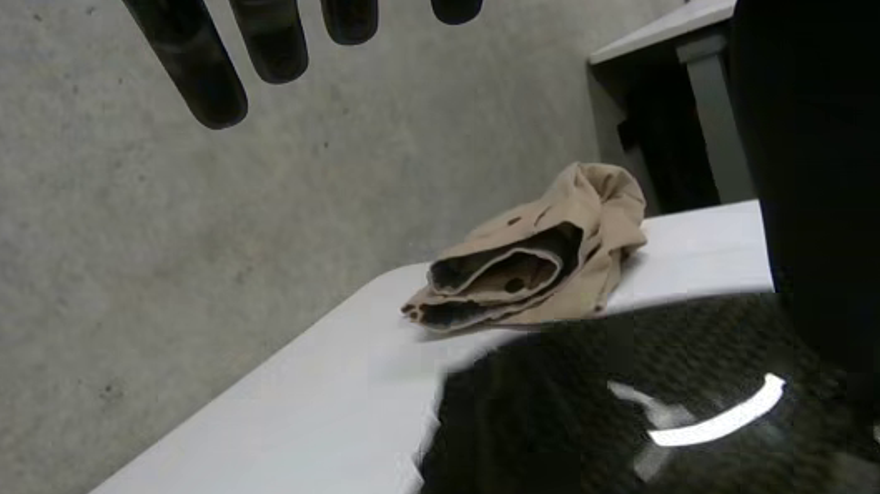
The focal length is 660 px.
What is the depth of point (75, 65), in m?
0.688
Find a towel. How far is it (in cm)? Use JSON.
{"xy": [543, 261], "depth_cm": 60.9}
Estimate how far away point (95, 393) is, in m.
0.665
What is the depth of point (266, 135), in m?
0.880
